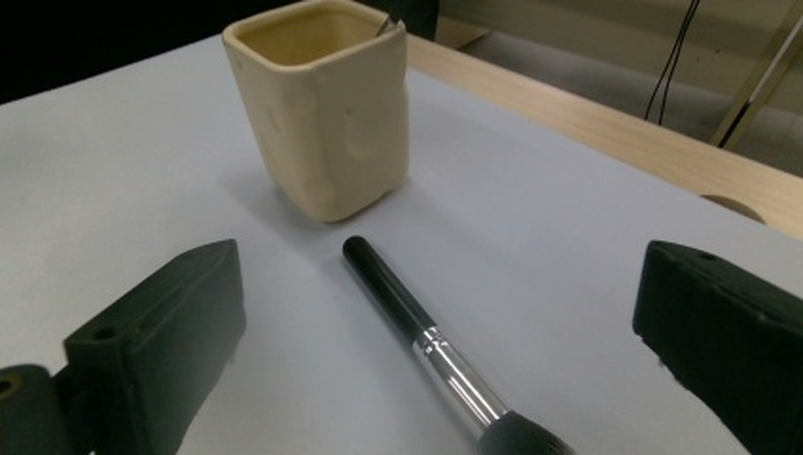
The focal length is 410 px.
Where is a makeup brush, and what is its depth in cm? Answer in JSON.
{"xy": [508, 435], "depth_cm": 15.5}
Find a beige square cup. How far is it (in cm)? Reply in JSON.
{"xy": [319, 71], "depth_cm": 19.2}
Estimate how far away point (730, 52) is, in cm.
107.1
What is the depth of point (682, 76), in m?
1.170
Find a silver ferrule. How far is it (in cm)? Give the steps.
Pixel: (478, 404)
Endpoints: (421, 333), (492, 422)
Span in the image = √((492 − 421)² + (422 − 333)²) = 114 px
Actual span ≈ 4.8 cm
Depth = focal length × actual span / span in the image = 410 × 4.8 / 114 = 17.3 cm
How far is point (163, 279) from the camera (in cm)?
7.2
